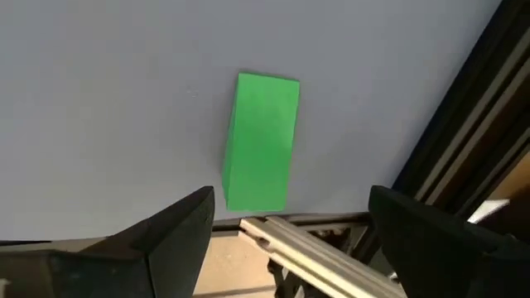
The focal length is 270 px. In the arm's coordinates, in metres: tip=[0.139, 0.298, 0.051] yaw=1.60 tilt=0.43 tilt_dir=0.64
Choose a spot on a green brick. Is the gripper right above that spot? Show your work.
Green brick: at (262, 141)
Where the gripper would land: (266, 136)
Error right in the image: about -0.003 m
Error up in the image: about -0.003 m
Image right, in the arm's axes = (cos(yaw), sin(yaw)) = (cos(1.60), sin(1.60)) = (-0.029, 1.000)
Image up, in the arm's axes = (-sin(yaw), cos(yaw)) = (-1.000, -0.029)
Move = error right * image right + error up * image up = -0.003 * (-0.029, 1.000) + (-0.003) * (-1.000, -0.029) = (0.003, -0.003) m
New position = tip + move = (0.139, 0.298) + (0.003, -0.003) = (0.142, 0.295) m
Distance to move = sqrt(0.003^2 + (-0.003)^2) = 0.004 m
Lined up (within 0.02 m)? 0.004 < 0.02, so yes
